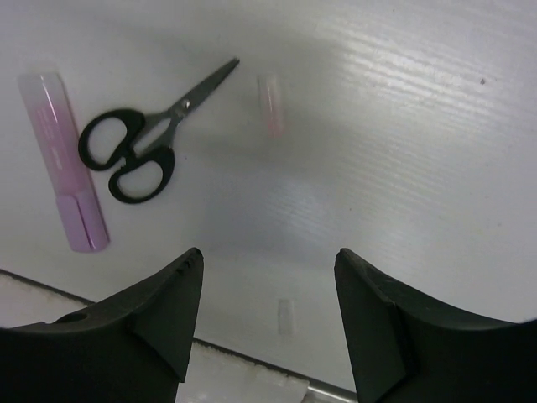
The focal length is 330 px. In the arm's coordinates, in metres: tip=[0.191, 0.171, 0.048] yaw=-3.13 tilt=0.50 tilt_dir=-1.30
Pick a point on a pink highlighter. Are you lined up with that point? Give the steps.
Pink highlighter: at (42, 90)
Going straight down, the gripper lands at: (283, 204)
Gap right in the image ≈ -0.140 m
Gap up in the image ≈ 0.070 m
Image right, in the arm's axes = (cos(yaw), sin(yaw)) = (cos(-3.13), sin(-3.13)) = (-1.000, -0.012)
Image up, in the arm's axes = (-sin(yaw), cos(yaw)) = (0.012, -1.000)
Move = gap right · image right + gap up · image up = -0.140 · (-1.000, -0.012) + 0.070 · (0.012, -1.000) = (0.141, -0.068) m
Goal = tip + move = (0.191, 0.171) + (0.141, -0.068) = (0.332, 0.103) m
Distance to move = √(0.141² + (-0.068)²) = 0.157 m
Lined up (within 0.02 m)? 0.157 ≥ 0.02, so no
